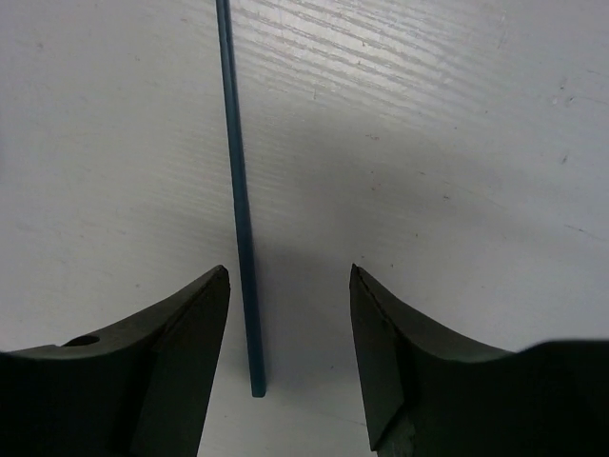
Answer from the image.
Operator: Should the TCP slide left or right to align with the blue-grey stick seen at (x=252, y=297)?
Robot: left
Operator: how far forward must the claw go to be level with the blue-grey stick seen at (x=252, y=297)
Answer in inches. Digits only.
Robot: 0.3
